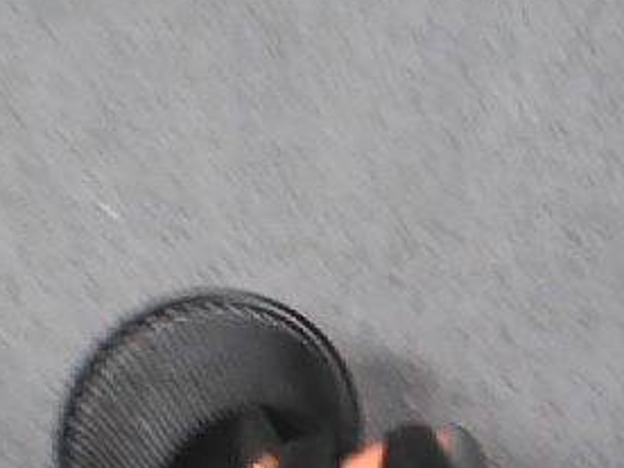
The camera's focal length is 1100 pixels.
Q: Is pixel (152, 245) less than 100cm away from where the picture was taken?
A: yes
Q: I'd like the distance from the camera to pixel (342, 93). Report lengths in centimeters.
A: 49.1cm
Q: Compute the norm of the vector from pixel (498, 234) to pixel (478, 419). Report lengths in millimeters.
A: 80mm
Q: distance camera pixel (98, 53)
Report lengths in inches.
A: 20.3in
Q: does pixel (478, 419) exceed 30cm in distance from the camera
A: yes
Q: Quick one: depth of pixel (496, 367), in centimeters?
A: 42.3cm
